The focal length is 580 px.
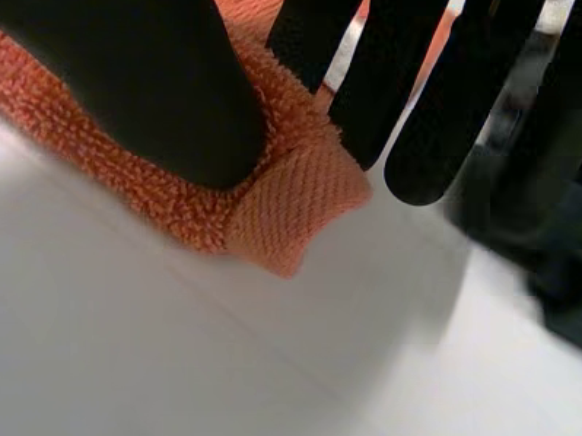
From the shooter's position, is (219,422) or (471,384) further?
(471,384)

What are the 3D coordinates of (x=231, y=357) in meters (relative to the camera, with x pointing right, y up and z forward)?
(-0.012, -0.028, 0.117)

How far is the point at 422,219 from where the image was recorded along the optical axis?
18.0cm

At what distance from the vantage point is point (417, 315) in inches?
5.93

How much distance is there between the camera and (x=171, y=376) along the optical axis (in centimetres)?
10.9

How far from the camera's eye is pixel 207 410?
10.8 centimetres

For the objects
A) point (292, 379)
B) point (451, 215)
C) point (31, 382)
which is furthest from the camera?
point (451, 215)

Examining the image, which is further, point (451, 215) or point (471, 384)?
point (451, 215)

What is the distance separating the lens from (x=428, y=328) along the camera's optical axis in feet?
0.489

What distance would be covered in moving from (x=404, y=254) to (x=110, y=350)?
0.088 meters

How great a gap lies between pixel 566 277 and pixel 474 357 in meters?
0.042

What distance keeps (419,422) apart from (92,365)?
0.071m

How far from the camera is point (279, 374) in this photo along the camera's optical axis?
0.393ft

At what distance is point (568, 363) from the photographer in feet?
0.546

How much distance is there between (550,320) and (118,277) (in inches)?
5.04

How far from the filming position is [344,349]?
0.132 m

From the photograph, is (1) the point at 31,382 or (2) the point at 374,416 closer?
(1) the point at 31,382

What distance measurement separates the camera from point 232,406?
4.35 inches

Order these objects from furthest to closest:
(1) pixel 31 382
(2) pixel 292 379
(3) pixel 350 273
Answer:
(3) pixel 350 273 > (2) pixel 292 379 > (1) pixel 31 382

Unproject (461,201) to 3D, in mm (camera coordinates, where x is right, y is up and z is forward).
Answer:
(57, 5, 188)

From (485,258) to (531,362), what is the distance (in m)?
0.036

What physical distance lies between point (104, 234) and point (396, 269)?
7.8 centimetres

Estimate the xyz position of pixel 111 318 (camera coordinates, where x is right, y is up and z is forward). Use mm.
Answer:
(-33, -19, 111)
